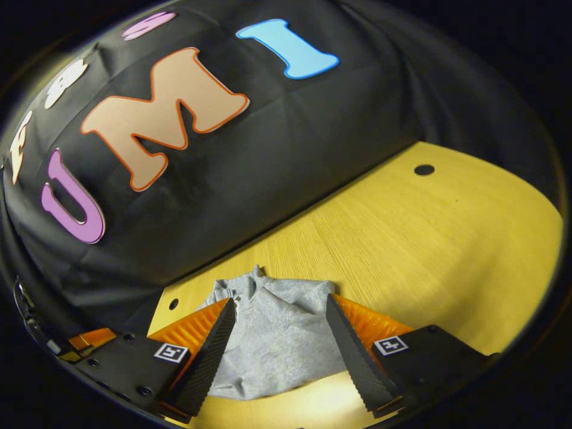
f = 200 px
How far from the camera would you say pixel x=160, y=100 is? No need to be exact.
Roughly 297mm from the viewpoint.
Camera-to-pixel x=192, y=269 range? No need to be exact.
577mm, roughly.
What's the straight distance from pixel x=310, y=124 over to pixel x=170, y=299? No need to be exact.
That's roughly 754mm.
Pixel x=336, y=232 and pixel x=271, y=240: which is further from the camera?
Pixel x=271, y=240, by depth.
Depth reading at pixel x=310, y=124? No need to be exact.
Approximately 397mm.
